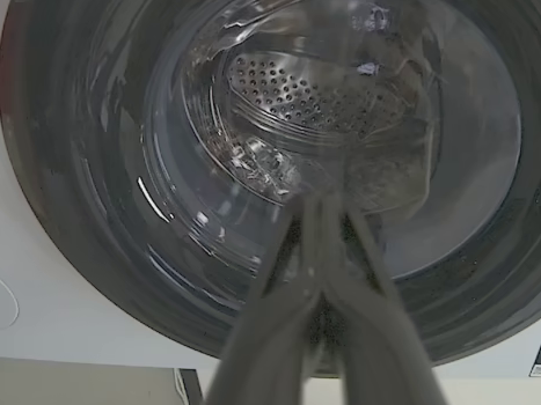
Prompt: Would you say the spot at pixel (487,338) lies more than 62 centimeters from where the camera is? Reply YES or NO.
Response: NO

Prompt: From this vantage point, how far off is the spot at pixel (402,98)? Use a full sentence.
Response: The camera depth at the spot at pixel (402,98) is 44.0 centimeters.

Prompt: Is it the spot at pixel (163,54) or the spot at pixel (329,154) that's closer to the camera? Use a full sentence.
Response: Looking at the spot at pixel (163,54) and the spot at pixel (329,154), the camera sits closer to the spot at pixel (163,54).

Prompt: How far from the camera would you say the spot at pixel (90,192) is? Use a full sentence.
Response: The spot at pixel (90,192) has a depth from the camera of 47.5 centimeters.

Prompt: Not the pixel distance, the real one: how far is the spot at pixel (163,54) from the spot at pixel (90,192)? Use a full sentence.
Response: The vector from the spot at pixel (163,54) to the spot at pixel (90,192) has a length of 13.4 centimeters.

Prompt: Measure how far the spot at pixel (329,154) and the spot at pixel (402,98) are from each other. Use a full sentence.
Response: From the spot at pixel (329,154) to the spot at pixel (402,98) it is 8.2 centimeters.

